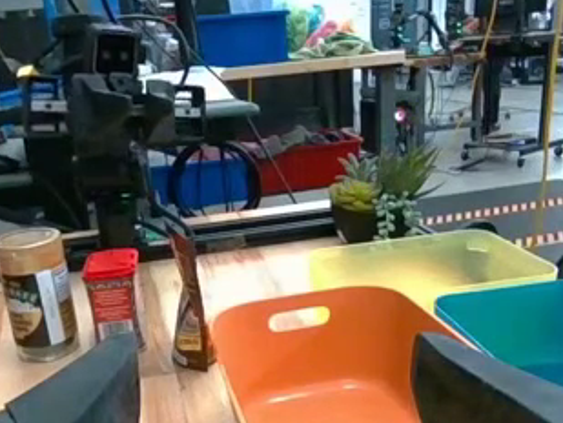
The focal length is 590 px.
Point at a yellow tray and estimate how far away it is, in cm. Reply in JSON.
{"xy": [463, 261], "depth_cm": 59.0}
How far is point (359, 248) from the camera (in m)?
0.572
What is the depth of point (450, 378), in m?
0.093
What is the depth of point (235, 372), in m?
0.429
